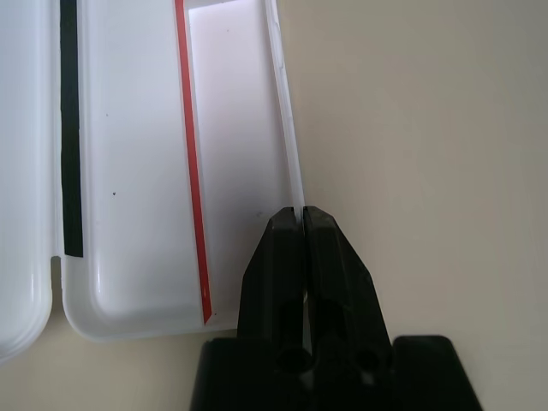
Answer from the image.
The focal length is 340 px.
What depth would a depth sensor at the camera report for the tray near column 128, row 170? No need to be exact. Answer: about 13 cm
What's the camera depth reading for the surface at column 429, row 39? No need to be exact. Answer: about 13 cm
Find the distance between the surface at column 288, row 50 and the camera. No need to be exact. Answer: about 13 cm
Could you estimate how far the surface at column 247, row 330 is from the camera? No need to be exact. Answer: about 7 cm
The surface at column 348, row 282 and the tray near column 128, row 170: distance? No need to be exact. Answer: about 9 cm
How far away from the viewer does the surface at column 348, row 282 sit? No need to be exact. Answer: about 8 cm
